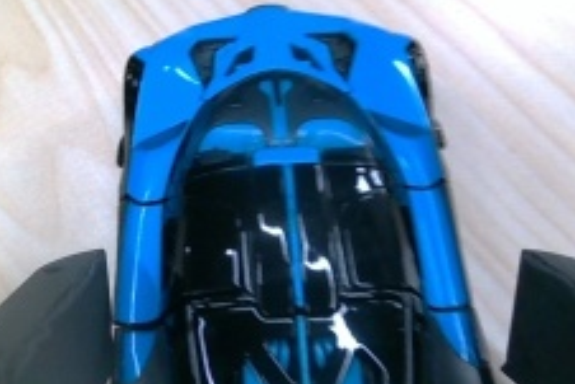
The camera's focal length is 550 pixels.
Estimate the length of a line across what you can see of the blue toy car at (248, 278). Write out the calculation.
True size ≈ 5.8 cm
Opposite edges: (119, 280), (465, 277)
Size in pixels = √((465 − 119)² + (280 − 277)²) = 346 px
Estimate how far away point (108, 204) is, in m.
0.134
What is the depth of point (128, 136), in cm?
11.6
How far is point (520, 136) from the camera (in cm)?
13.9
